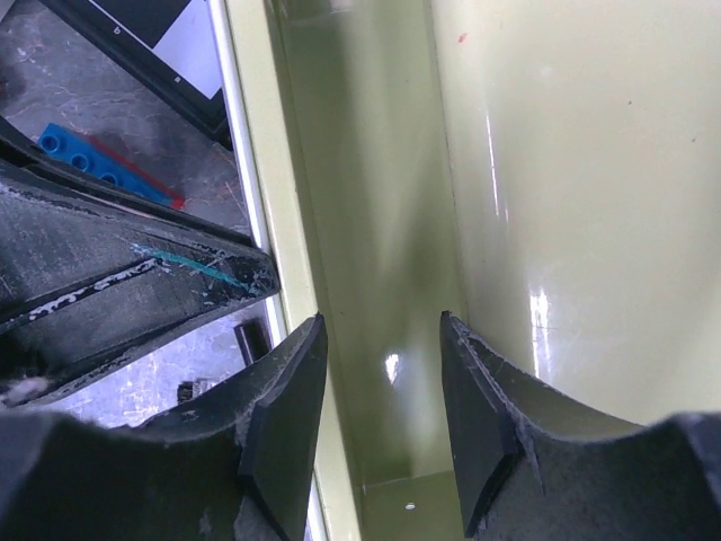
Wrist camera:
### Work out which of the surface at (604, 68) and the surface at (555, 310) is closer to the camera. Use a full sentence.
For the surface at (604, 68) versus the surface at (555, 310), closer to the camera is the surface at (604, 68).

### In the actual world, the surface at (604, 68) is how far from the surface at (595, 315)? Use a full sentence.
The distance of the surface at (604, 68) from the surface at (595, 315) is about 9.6 centimetres.

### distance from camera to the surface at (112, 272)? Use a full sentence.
The image puts the surface at (112, 272) at a depth of 14.2 centimetres.

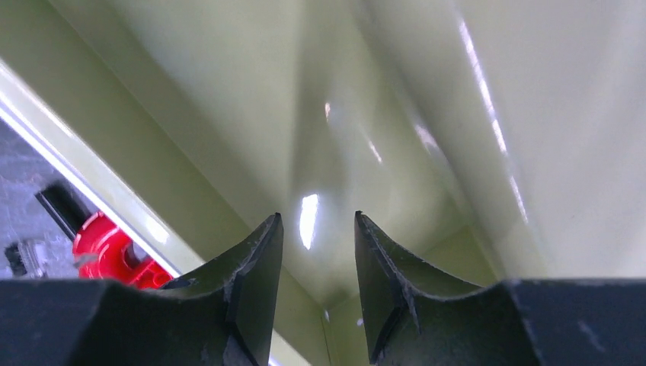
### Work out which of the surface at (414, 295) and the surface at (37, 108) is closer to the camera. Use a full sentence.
For the surface at (414, 295) versus the surface at (37, 108), closer to the camera is the surface at (414, 295).

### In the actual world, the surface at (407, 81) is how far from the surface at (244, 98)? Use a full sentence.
The distance of the surface at (407, 81) from the surface at (244, 98) is about 9.2 centimetres.

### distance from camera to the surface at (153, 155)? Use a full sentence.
The image puts the surface at (153, 155) at a depth of 15.0 centimetres.

